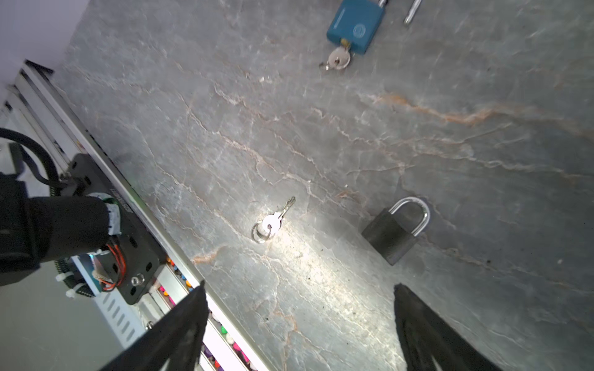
The blue padlock near x=355, y=27 or the loose key near x=273, y=220: which is farther from the fingertips of the gripper? Answer: the blue padlock
Toward which side of the frame must the loose key near x=273, y=220 be moved to get to the black padlock near x=393, y=232? Say left or right. Answer: right
To put the blue padlock near x=355, y=27 at the black padlock near x=393, y=232, which way in the frame must it move? Answer with up or down. Answer: down
